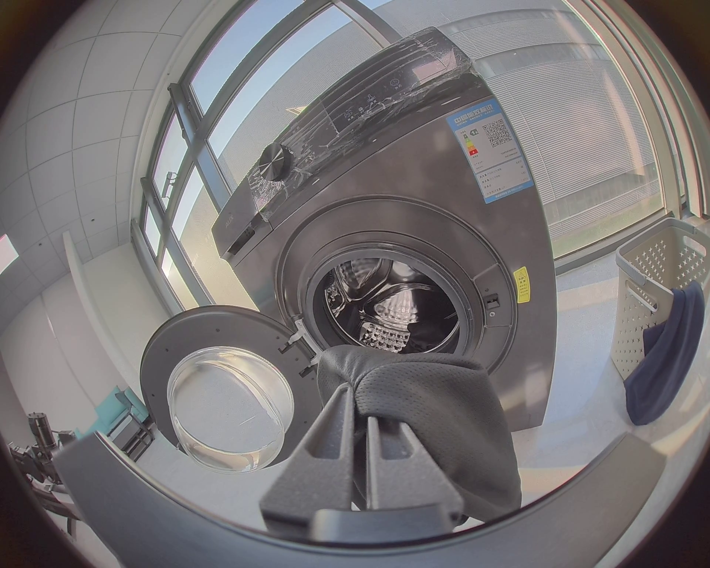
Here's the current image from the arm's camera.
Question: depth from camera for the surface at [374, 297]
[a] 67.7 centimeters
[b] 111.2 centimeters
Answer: a

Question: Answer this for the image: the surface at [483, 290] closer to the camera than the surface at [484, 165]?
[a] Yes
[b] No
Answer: b

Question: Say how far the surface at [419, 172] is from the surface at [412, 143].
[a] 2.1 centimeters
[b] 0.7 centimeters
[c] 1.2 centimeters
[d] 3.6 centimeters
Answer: d

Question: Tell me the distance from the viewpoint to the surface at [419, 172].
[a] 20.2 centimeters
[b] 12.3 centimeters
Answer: a

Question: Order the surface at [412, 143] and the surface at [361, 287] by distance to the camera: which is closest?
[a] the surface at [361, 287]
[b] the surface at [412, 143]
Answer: b

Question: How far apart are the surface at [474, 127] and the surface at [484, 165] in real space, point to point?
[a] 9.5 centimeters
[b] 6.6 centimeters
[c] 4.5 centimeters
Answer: c

